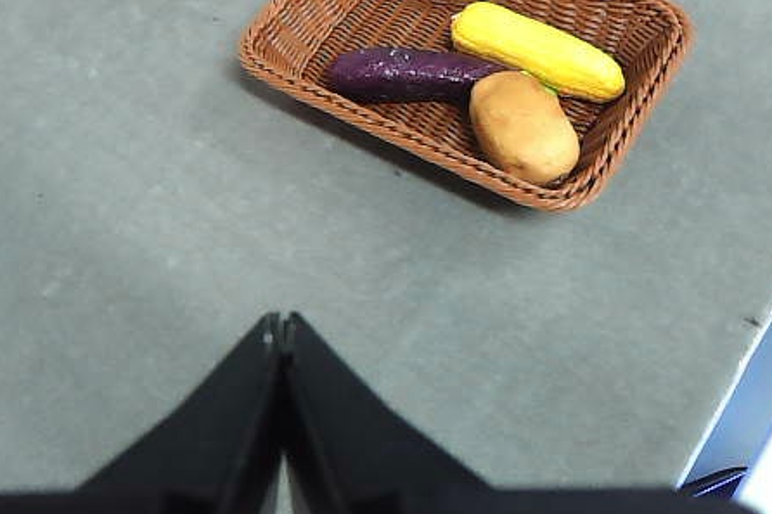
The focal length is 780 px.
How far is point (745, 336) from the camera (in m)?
0.494
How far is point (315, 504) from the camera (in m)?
0.093
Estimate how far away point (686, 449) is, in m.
0.467
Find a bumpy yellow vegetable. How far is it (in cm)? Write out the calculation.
Pixel: (488, 32)
Edge pixels: (456, 17), (623, 87)
Span in pixels = √((623 - 456)² + (87 - 17)²) = 181 px
Physical span ≈ 13.6 cm
Depth = focal length × physical span / span in pixels = 780 × 13.6 / 181 = 58.6 cm
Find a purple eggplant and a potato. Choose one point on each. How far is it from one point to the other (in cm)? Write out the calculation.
Purple eggplant: at (369, 75), depth ≈ 59.1 cm
Potato: at (523, 130), depth ≈ 53.1 cm
Gap in the image plane ≈ 10.7 cm
Depth gap = 59.1 - 53.1 = 6.0 cm
Total distance = √(gap in the image plane² + depth gap²) = √(10.7² + 6.0²) = 12.3 cm
